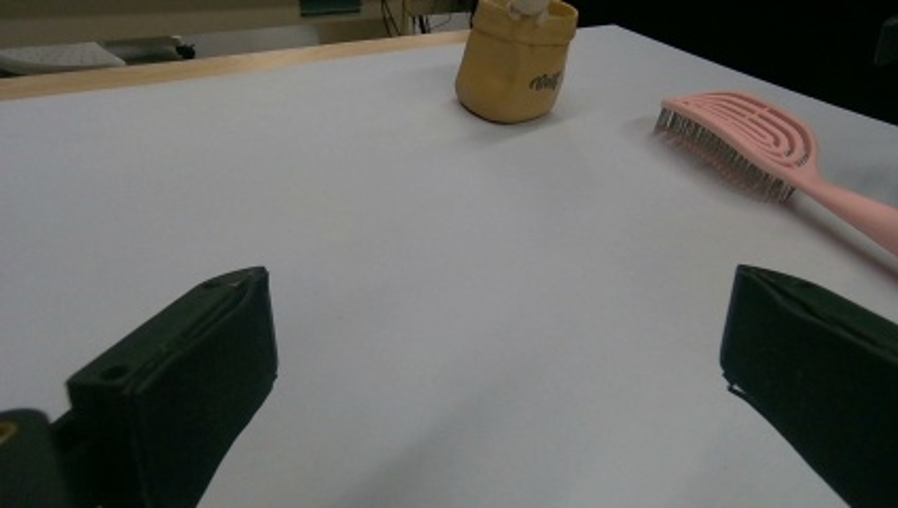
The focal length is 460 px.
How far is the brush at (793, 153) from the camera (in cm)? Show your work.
Physical size ~ 6.1 cm
Edge pixels: (766, 200), (808, 129)
Size in the image = sqrt((808 - 766)**2 + (200 - 129)**2) = 82 px
Distance = focal length * physical size / size in the image = 460 * 6.1 / 82 = 34.2 cm
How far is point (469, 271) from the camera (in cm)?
22.2
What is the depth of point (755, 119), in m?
0.331
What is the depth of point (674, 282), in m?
0.236
